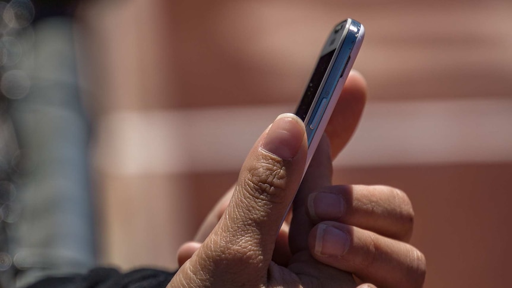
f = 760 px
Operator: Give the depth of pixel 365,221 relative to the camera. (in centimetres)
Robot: Close to 28.3 centimetres.
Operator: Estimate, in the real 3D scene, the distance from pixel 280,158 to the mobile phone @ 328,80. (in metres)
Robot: I get 0.041 metres.
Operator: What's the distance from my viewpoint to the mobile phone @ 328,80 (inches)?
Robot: Estimated at 10.4 inches.
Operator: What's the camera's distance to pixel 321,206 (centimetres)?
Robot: Roughly 27.3 centimetres.
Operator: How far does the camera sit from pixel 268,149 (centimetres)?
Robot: Close to 23.9 centimetres.
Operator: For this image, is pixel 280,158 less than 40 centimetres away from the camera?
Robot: Yes.
